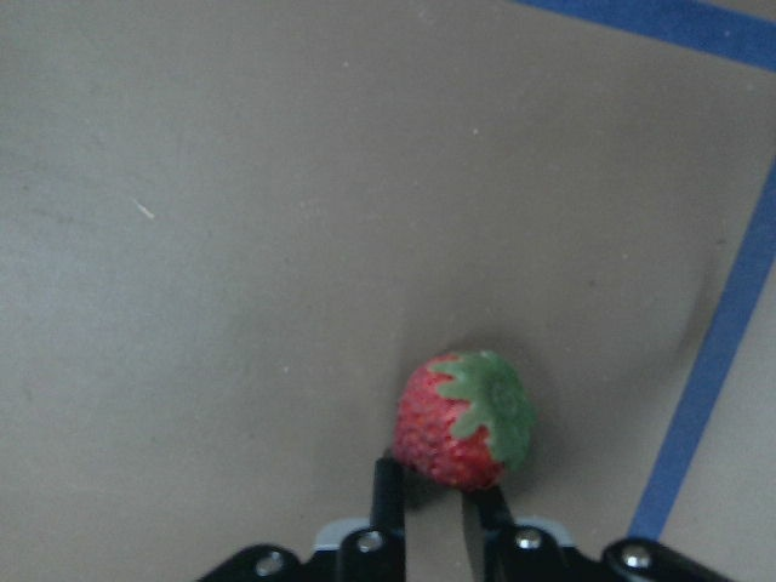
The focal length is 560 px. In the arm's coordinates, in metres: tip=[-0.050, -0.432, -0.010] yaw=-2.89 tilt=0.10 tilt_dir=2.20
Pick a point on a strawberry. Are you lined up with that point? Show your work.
Strawberry: at (467, 417)
Going straight down, the gripper lands at: (432, 495)
Error right in the picture ~ 0.007 m
Error up in the picture ~ 0.034 m
Picture right, in the arm's axes = (cos(yaw), sin(yaw)) = (cos(-2.89), sin(-2.89)) = (-0.969, -0.249)
Picture up, in the arm's axes = (-sin(yaw), cos(yaw)) = (0.249, -0.969)
Move = error right * picture right + error up * picture up = 0.007 * (-0.969, -0.249) + 0.034 * (0.249, -0.969) = (0.002, -0.035) m
Target = tip + move = (-0.050, -0.432) + (0.002, -0.035) = (-0.048, -0.467) m
Distance to move = sqrt(0.002**2 + (-0.035)**2) = 0.035 m
Lined up (within 0.02 m)? 0.035 >= 0.02, so no
